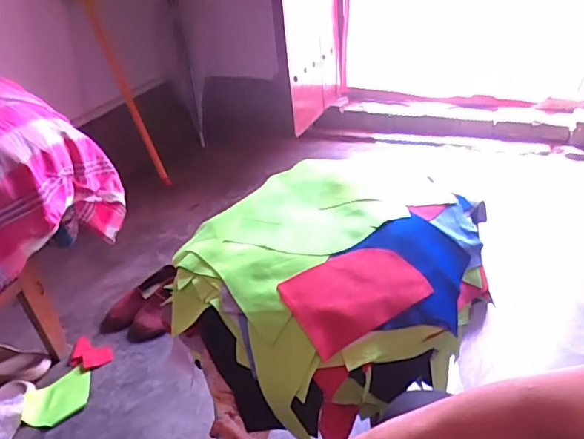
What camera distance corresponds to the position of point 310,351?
1.689ft

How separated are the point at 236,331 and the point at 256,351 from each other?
0.097 feet

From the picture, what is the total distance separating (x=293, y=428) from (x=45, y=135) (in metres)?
0.678

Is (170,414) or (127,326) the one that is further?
(127,326)

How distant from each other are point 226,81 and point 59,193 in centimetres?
128.2

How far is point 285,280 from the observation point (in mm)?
558

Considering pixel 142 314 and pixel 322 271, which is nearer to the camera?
pixel 322 271

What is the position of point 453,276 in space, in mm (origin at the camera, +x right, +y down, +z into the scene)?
(184, 65, 605)

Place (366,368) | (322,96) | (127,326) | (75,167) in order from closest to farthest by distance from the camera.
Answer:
1. (366,368)
2. (75,167)
3. (127,326)
4. (322,96)

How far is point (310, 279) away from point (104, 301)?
1.016m

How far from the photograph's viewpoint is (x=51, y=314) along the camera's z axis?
1.141 metres

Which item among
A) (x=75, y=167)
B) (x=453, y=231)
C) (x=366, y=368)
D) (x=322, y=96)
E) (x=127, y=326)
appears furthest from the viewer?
(x=322, y=96)

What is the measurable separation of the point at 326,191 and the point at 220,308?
0.220 meters

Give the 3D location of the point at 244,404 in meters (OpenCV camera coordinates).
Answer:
(-0.050, 0.195, 0.557)

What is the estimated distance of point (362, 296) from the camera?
54.2 centimetres

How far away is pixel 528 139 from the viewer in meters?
1.914

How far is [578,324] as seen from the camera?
113.3 centimetres

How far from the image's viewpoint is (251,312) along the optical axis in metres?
0.544

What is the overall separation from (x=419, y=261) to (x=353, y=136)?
1647mm

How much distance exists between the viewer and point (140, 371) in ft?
3.673

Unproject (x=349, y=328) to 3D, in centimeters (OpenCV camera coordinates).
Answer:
(5.7, 10.9, 52.7)

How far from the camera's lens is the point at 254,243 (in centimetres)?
60.6

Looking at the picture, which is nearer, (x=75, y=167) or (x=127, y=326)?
(x=75, y=167)
